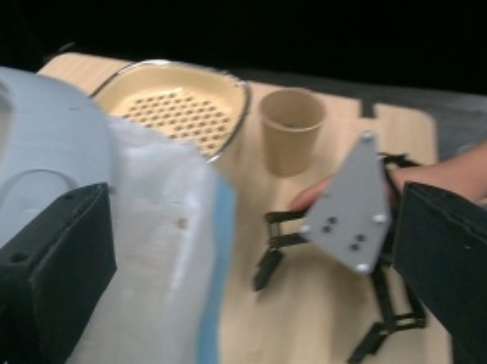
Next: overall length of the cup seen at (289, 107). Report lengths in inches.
Physically, the cup seen at (289, 107) is about 3.8 in in length.
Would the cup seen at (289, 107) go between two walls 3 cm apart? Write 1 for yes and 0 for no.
0
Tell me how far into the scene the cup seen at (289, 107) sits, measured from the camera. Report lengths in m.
In camera coordinates, the cup seen at (289, 107) has a depth of 0.441 m.
